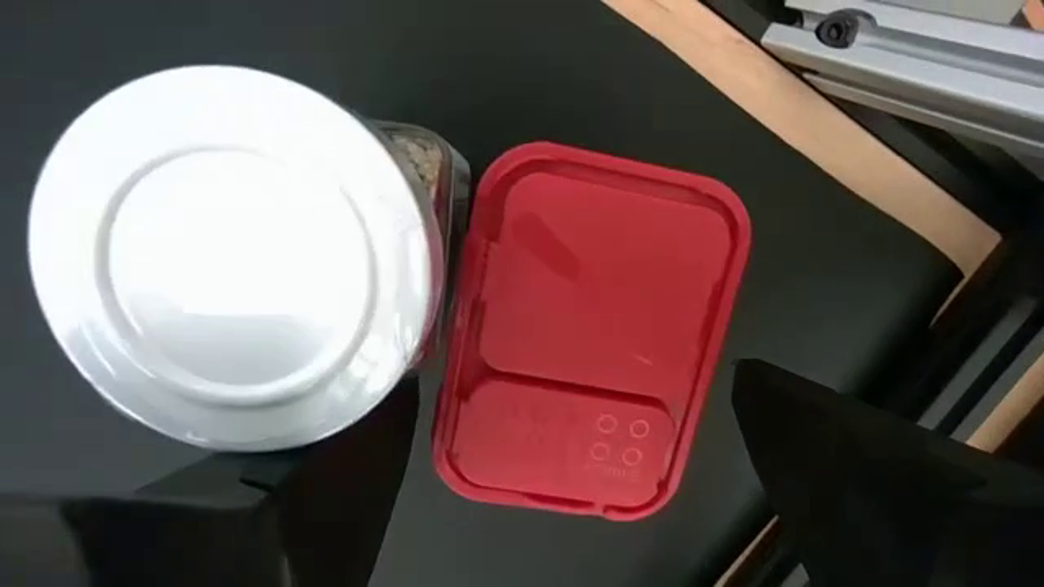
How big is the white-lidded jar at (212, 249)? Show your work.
Real span ≈ 4.7 cm
Edge pixels: (44, 165), (419, 353)
Span in pixels = √((419 - 44)² + (353 - 165)²) = 419 px
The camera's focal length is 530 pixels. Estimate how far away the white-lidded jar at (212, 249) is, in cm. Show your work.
Distance from the camera = focal length · real span / span in pixels = 530 · 4.7 / 419 = 5.9 cm
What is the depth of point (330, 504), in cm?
7.2
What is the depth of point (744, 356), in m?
0.180
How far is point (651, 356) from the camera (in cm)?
9.5
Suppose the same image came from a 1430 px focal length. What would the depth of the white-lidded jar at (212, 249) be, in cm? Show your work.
Distance from the camera = focal length · real span / span in pixels = 1430 · 4.7 / 419 = 16.0 cm
